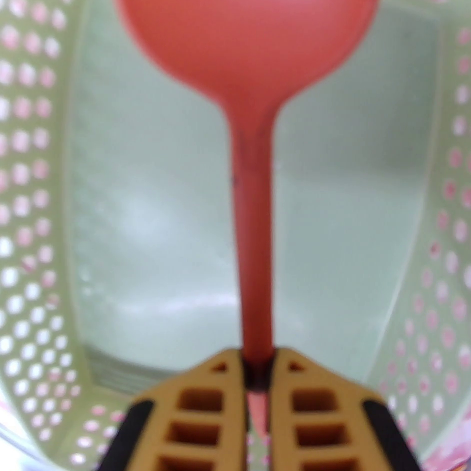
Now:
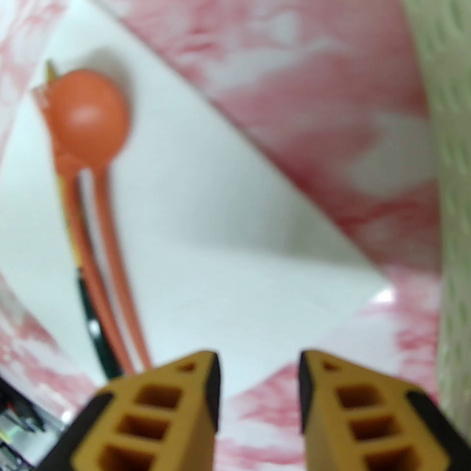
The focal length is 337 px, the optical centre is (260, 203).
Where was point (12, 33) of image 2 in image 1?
out of view
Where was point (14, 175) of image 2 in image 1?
out of view
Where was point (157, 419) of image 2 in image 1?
on the gripper
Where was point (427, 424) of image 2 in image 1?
on the gripper
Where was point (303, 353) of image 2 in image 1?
on the gripper
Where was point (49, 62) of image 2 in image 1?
out of view
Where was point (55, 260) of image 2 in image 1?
out of view
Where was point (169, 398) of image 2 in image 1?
on the gripper
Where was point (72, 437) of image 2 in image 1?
on the gripper
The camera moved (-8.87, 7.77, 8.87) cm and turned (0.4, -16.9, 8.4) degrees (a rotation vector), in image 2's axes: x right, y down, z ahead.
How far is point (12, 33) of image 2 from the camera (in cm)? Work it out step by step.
In image 1: out of view, so can't triangulate
Depth by eye ≈ 13.9 cm
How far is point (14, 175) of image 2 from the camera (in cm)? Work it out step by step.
In image 1: out of view, so can't triangulate
Depth by eye ≈ 16.1 cm
